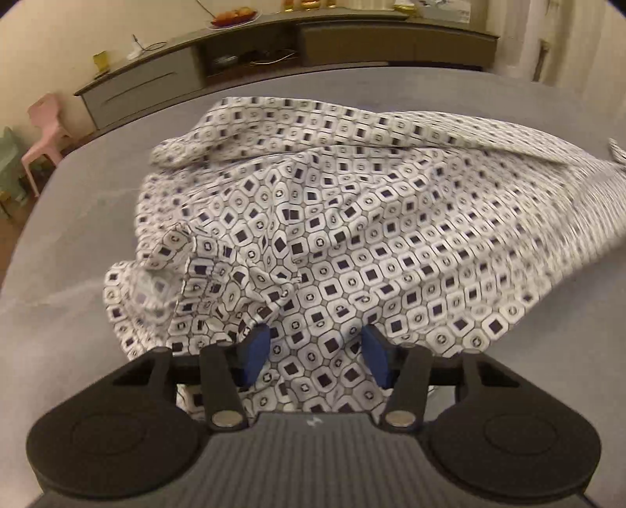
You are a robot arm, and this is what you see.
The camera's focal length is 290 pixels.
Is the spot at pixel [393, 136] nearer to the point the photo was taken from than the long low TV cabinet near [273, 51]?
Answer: yes
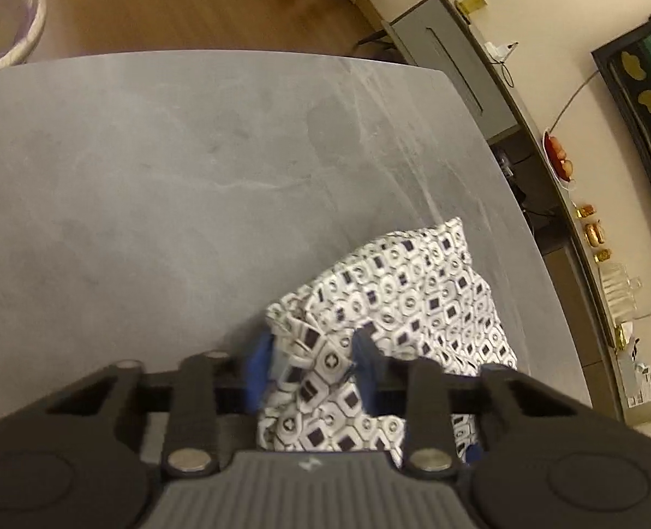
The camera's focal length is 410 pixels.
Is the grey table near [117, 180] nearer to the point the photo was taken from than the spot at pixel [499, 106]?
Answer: yes
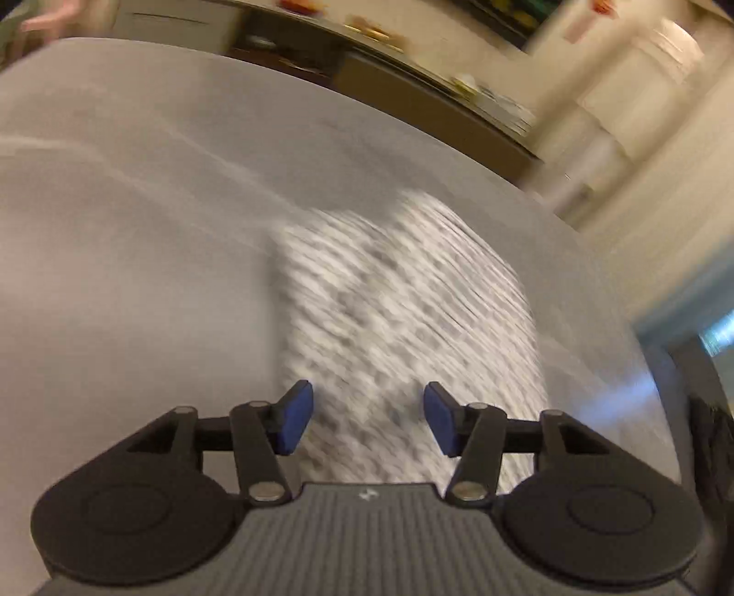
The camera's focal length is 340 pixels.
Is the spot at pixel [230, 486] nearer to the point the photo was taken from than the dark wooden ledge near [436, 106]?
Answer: yes
